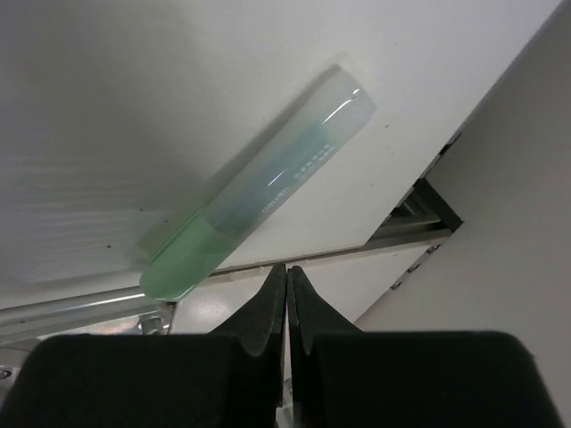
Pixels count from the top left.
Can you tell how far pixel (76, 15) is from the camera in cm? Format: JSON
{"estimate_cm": 8}

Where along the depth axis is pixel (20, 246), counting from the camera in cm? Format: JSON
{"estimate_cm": 12}

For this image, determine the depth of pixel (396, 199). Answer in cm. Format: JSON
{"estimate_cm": 21}

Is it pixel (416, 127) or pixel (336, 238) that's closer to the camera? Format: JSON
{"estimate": "pixel (416, 127)"}

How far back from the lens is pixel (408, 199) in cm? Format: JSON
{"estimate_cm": 28}

